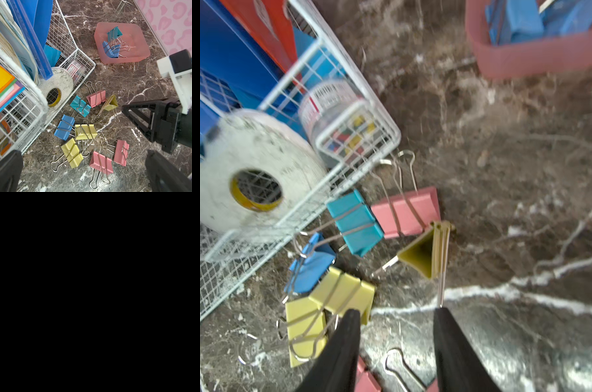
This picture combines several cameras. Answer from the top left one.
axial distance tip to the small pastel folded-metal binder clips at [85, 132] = 0.172m
